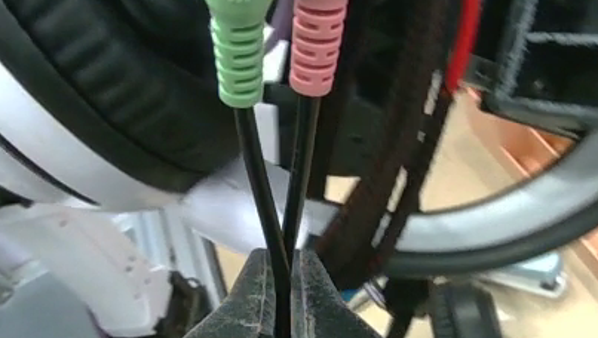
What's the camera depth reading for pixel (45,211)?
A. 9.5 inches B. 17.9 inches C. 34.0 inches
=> B
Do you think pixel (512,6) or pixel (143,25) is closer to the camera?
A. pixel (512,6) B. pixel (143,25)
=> B
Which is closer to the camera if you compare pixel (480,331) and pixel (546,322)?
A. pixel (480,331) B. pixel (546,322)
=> A
